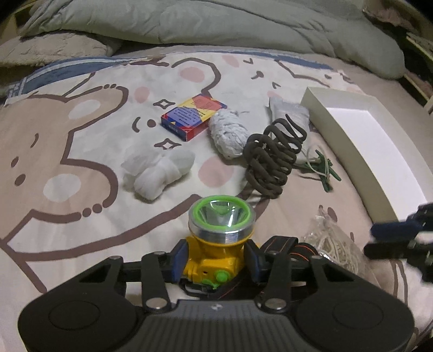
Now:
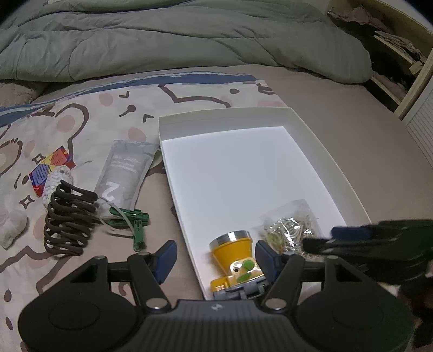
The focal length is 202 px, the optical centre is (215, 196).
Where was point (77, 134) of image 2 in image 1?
[213, 86]
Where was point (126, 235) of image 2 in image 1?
[315, 178]
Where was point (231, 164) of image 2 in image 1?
[354, 133]
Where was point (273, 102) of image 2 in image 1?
[356, 90]
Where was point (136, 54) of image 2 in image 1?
[231, 28]
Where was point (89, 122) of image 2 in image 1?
[225, 77]
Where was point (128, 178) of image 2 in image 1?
hidden
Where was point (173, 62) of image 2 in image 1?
[263, 42]
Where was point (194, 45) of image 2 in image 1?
[279, 30]
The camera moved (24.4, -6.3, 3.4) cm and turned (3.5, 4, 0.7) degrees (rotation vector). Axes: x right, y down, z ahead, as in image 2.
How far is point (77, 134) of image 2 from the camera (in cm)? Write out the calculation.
Match in image 1: (213, 86)
Lens distortion: too large to triangulate
Depth by eye ~ 31.6 cm
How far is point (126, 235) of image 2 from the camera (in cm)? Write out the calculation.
Match in image 1: (315, 178)
Lens distortion: too large to triangulate
Depth by eye ~ 24.4 cm
